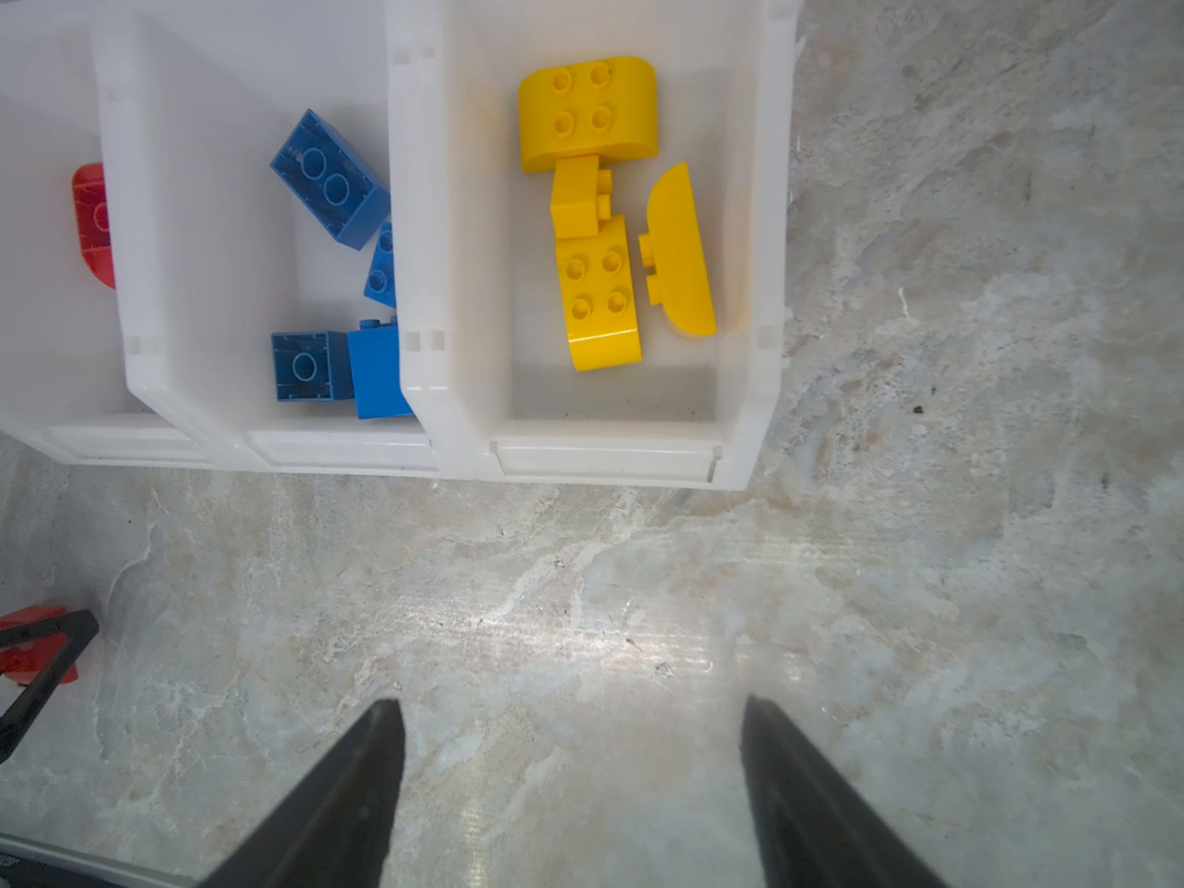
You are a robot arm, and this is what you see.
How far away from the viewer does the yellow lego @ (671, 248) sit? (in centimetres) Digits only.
20.0
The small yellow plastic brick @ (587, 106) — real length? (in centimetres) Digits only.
6.0
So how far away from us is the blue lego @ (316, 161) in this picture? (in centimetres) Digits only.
23.8
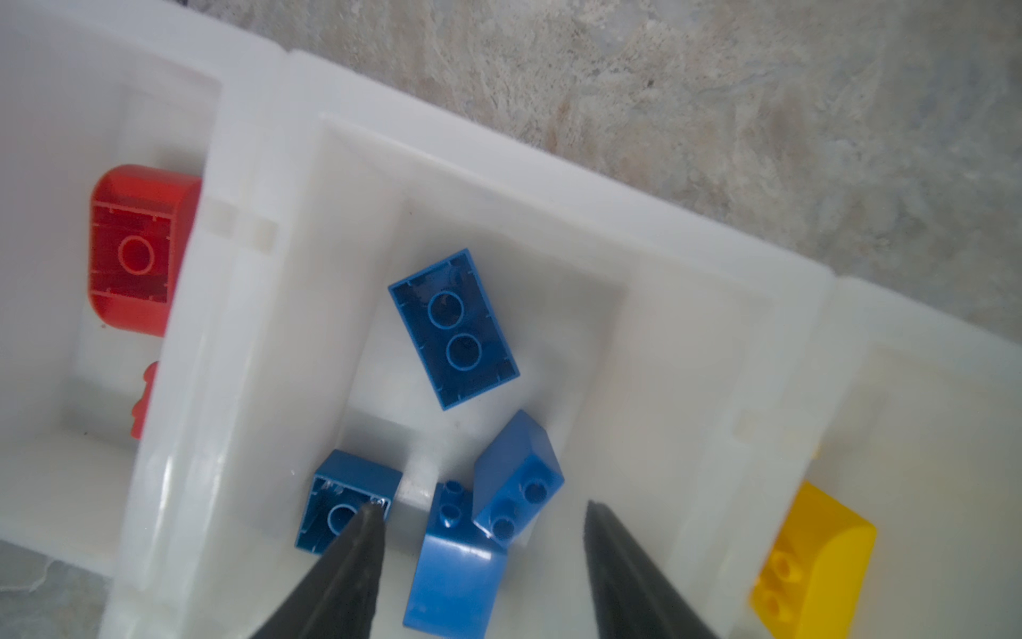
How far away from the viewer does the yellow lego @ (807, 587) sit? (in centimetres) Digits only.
13.3
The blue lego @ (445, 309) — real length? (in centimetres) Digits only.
4.8
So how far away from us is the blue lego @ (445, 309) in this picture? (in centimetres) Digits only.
13.3
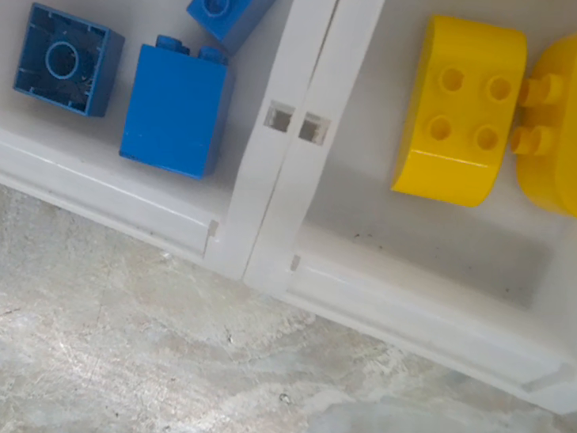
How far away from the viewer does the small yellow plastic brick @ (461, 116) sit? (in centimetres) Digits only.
18.6
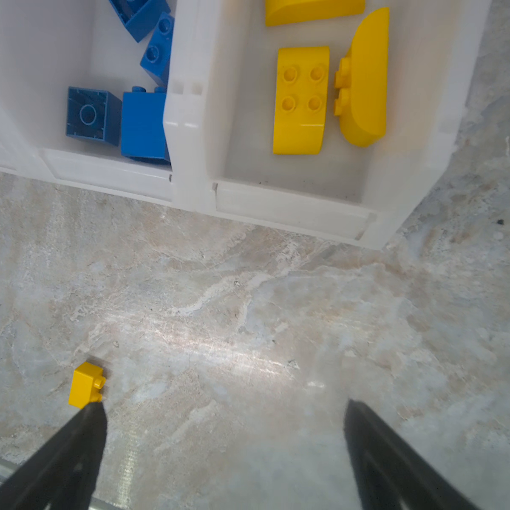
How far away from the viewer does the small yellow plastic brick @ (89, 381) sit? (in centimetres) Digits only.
24.4
